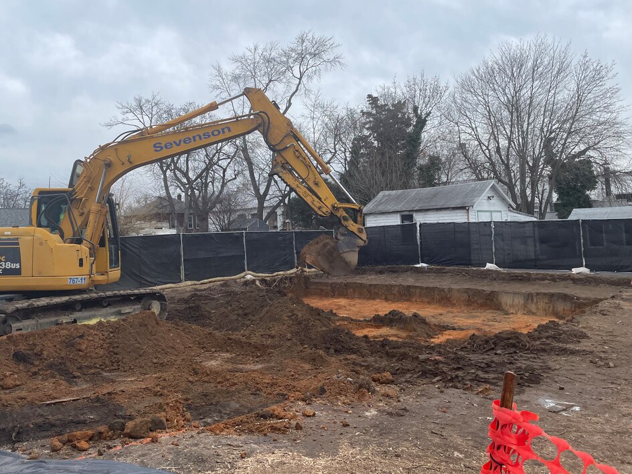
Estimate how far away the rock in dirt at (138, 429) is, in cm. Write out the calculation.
Edge pixels: (123, 432), (151, 432)
Physical size ≈ 24.2 cm
Apparent size = 151 - 123 = 28 px
Focal length ≈ 540 px
Depth = focal length × physical size / apparent size = 540 × 24.2 / 28 = 466.7 cm
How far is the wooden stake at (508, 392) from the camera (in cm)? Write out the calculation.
Edge pixels: (510, 371), (505, 408)
Physical size ≈ 17.4 cm
Apparent size = √((510 - 505)² + (408 - 371)²) = 37 px
Depth = focal length × physical size / apparent size = 540 × 17.4 / 37 = 253.9 cm
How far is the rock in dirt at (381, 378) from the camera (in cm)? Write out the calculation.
Edge pixels: (371, 378), (393, 377)
Physical size ≈ 26.8 cm
Apparent size = √((393 - 371)² + (378 - 377)²) = 22 px
Depth = focal length × physical size / apparent size = 540 × 26.8 / 22 = 657.8 cm
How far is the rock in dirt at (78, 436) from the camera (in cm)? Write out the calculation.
Edge pixels: (65, 436), (93, 435)
Physical size ≈ 23.6 cm
Apparent size = √((93 - 65)² + (436 - 435)²) = 28 px
Depth = focal length × physical size / apparent size = 540 × 23.6 / 28 = 455.1 cm
